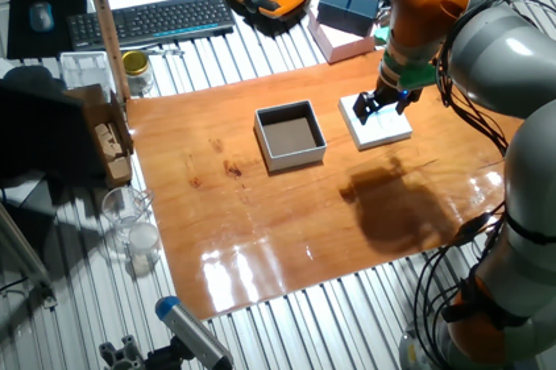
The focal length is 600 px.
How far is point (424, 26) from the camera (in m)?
0.997
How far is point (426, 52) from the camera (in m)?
1.068
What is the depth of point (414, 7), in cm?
97.4
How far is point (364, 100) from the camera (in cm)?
123.9
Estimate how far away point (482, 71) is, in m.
0.846
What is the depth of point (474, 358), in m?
0.974
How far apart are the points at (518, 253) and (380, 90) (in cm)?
49.0
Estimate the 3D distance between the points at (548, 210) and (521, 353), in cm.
31.9
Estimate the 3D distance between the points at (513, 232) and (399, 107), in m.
0.543
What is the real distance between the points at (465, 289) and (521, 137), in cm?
32.2
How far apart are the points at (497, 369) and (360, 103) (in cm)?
58.1
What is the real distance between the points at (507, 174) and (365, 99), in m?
0.504
